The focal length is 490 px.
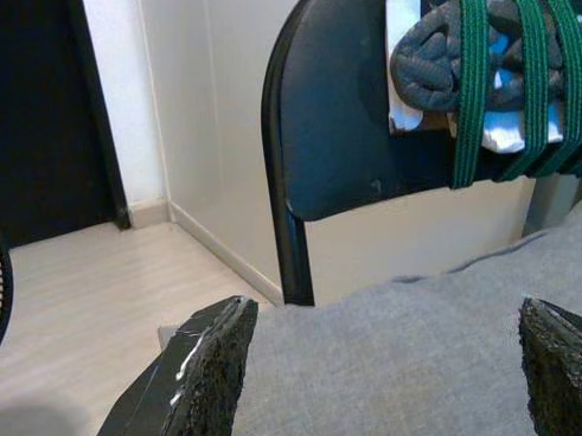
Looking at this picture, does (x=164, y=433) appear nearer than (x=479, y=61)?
Yes

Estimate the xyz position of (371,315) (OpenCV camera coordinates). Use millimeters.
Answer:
(40, 48, 234)

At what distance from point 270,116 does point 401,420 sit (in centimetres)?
19.0

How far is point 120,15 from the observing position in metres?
1.214

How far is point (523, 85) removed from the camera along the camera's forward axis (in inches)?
11.65

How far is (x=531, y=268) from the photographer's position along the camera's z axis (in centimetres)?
25.5

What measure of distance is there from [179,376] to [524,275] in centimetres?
22.3

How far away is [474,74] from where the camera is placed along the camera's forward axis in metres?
0.279

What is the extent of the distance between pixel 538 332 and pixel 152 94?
1319mm

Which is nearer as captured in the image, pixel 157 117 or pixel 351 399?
pixel 351 399

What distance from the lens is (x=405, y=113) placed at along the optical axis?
0.300m

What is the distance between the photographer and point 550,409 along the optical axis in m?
0.087

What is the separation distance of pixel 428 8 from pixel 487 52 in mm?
46

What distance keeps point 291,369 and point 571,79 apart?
0.245m

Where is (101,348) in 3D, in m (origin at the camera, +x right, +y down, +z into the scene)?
(-0.392, 0.272, 1.013)

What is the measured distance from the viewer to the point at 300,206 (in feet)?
0.992

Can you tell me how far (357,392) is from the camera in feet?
0.661

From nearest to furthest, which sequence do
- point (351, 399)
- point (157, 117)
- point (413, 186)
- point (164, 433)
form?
point (164, 433), point (351, 399), point (413, 186), point (157, 117)

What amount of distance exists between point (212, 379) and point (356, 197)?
234 millimetres

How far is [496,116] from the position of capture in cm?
29.9

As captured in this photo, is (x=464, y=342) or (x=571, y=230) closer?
(x=464, y=342)

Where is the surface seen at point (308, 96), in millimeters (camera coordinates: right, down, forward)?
(11, -74, 298)

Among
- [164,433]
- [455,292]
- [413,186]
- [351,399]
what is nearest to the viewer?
[164,433]
